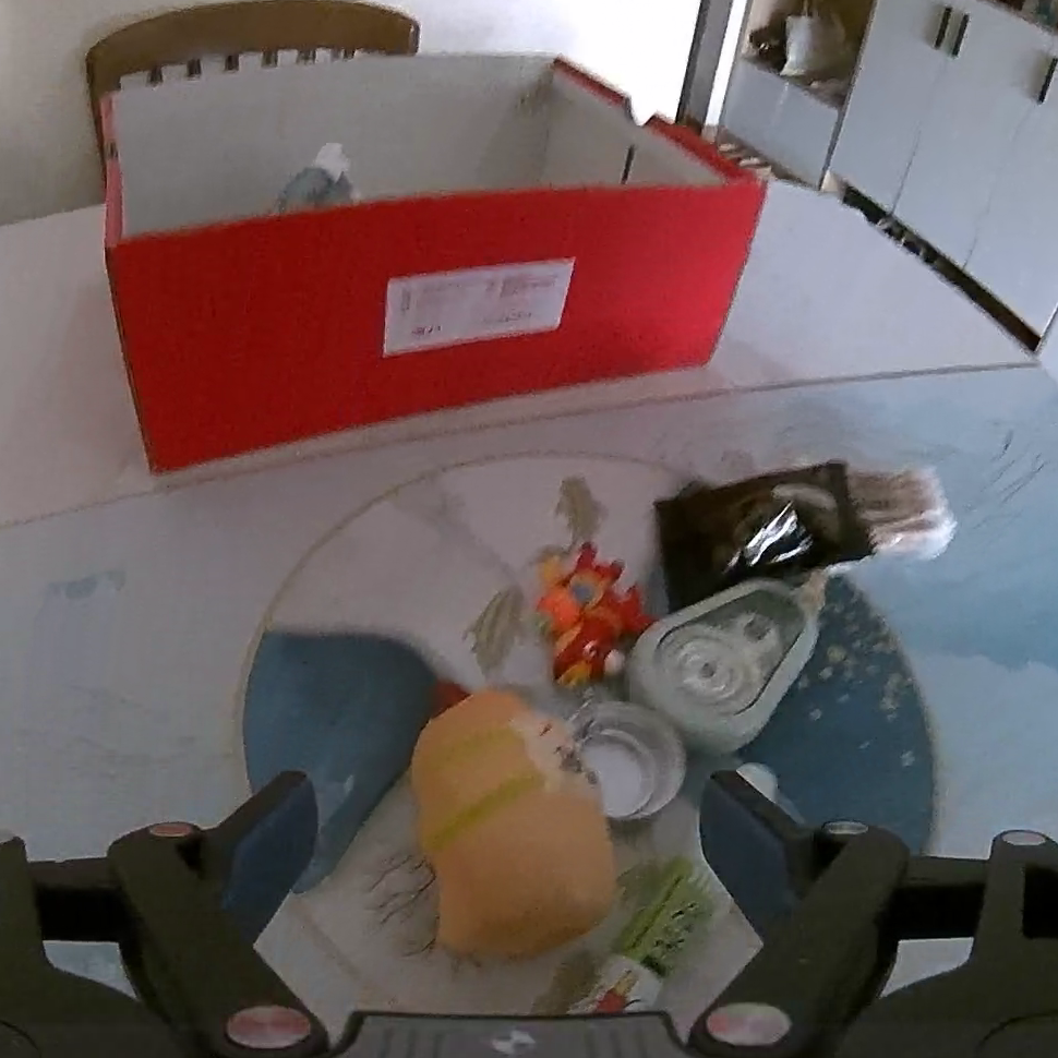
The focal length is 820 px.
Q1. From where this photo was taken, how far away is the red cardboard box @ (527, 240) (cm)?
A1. About 30.0 centimetres.

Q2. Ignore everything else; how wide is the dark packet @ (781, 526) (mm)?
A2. I'd say 39 millimetres.

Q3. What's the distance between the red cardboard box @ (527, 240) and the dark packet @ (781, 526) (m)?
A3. About 0.147 metres.

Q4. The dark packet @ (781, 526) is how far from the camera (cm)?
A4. It's 29.0 centimetres away.

